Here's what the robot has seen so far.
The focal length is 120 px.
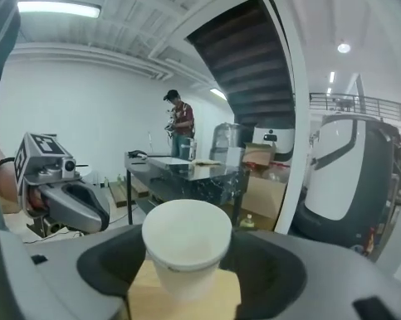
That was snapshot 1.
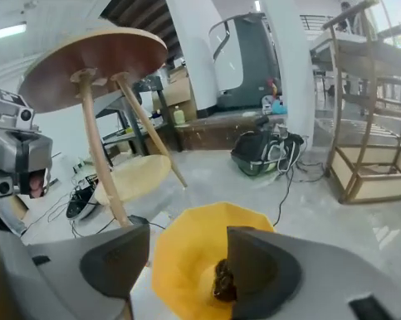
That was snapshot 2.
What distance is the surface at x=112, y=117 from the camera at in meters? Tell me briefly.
Roughly 2.81 m from the viewpoint.
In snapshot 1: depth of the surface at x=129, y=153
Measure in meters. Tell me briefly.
About 0.84 m from the camera.
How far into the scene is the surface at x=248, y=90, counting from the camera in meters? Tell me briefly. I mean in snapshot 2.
The camera is 1.21 m from the surface at x=248, y=90.
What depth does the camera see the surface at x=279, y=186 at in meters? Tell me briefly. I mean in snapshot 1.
Approximately 0.80 m.
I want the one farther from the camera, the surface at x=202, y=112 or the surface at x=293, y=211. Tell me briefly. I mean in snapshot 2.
It's the surface at x=202, y=112.
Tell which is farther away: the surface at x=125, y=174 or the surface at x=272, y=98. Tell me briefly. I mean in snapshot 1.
I think the surface at x=125, y=174.
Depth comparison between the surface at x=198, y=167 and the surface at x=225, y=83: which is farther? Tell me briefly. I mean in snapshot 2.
Looks like the surface at x=225, y=83.
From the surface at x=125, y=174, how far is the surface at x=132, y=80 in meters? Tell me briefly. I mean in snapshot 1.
roughly 2.08 m
